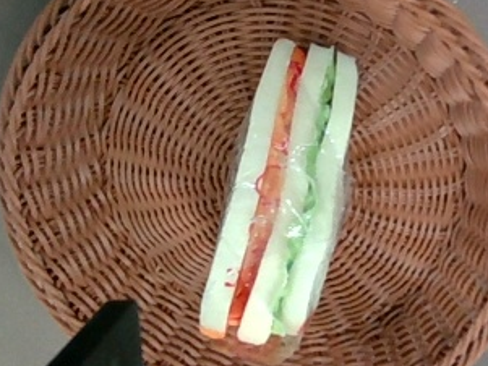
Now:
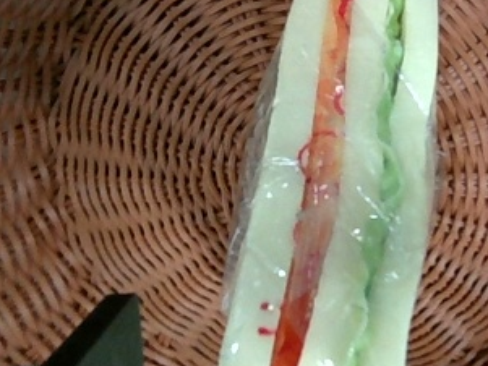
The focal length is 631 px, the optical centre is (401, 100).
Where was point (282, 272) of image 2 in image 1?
[240, 252]
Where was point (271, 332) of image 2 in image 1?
[232, 285]
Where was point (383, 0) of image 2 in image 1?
[320, 77]
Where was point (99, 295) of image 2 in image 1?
[133, 253]
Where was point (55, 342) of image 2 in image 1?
[104, 283]
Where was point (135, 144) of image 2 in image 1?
[159, 154]
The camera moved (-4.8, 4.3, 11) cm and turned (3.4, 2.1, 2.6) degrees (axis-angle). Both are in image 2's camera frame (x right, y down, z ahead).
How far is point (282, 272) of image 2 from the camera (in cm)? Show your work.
Same point in image 1: (240, 252)
Lens distortion: small
Without the rotation = (240, 252) rotated by (-3.4, -2.1, -2.6) degrees = (220, 302)
Disparity in x = 220 − 282 = -62 px
Pixels from centre = 220 − 401 = -181 px
Depth = (focal length × move right − pixels from centre × move ahead) / disparity = (631 × (-4.8) − (-181) × 11) / (-62) = (-3028.8 − (-1991)) / (-62) = -1037.8 / (-62) = 16.7 cm
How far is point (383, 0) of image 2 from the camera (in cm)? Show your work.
Same point in image 1: (320, 77)
Lens distortion: small
Without the rotation = (320, 77) rotated by (-3.4, -2.1, -2.6) degrees = (296, 119)
Disparity in y = 119 − 0 = 119 px
Pixels from centre = 119 − 100 = 19 px
Depth = (focal length × move down − pixels from centre × move ahead) / disparity = (631 × 4.3 − 19 × 11) / 119 = (2713.3 − 209) / 119 = 2504.3 / 119 = 21.0 cm
